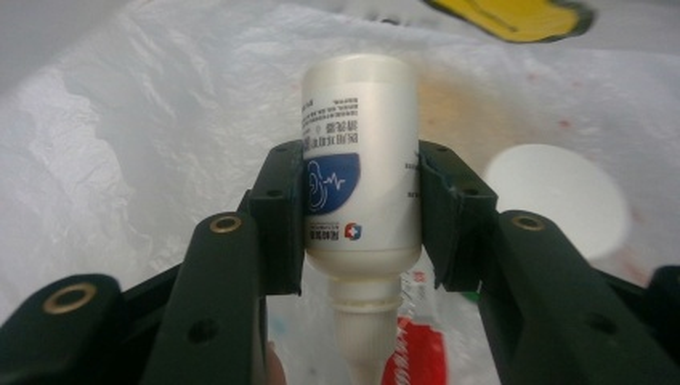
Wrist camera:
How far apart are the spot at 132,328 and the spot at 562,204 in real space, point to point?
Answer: About 111 millimetres
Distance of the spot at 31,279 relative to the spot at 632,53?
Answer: About 342 millimetres
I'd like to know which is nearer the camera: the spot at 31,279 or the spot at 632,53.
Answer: The spot at 31,279
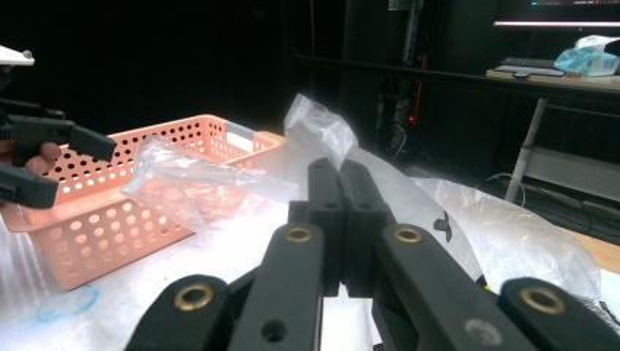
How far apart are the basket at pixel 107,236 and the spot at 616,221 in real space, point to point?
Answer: About 2090 millimetres
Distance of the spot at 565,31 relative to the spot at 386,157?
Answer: About 1008 millimetres
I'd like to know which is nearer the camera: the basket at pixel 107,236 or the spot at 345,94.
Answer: The basket at pixel 107,236
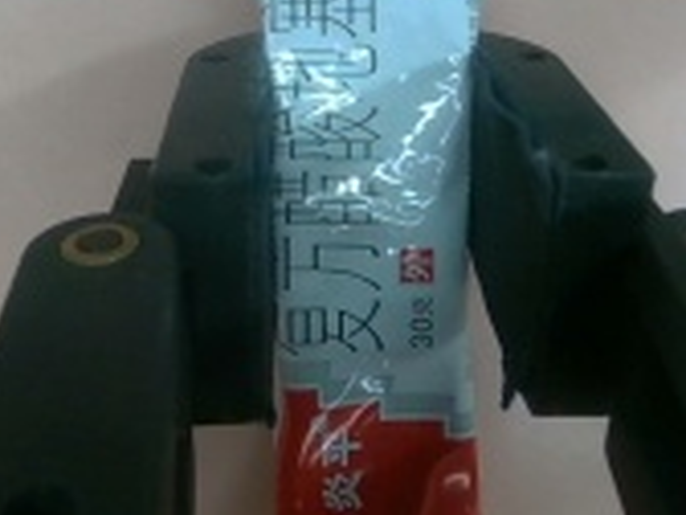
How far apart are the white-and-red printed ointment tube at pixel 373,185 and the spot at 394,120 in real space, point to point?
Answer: About 7 millimetres
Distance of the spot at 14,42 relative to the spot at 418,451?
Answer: About 66 millimetres
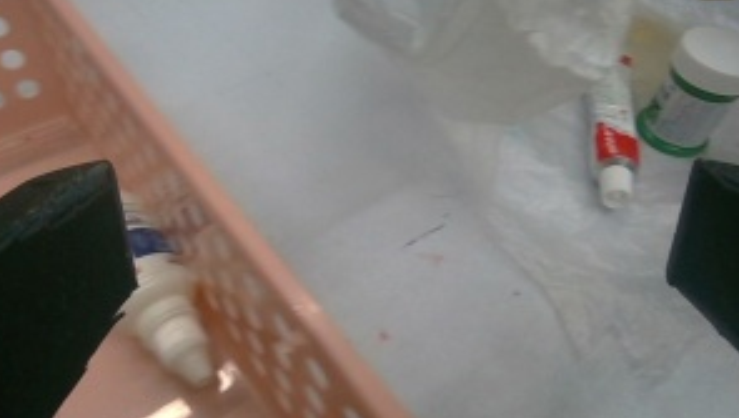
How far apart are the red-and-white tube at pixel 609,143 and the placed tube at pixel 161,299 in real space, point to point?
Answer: About 214 millimetres
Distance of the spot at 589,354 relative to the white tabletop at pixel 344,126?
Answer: About 156 millimetres
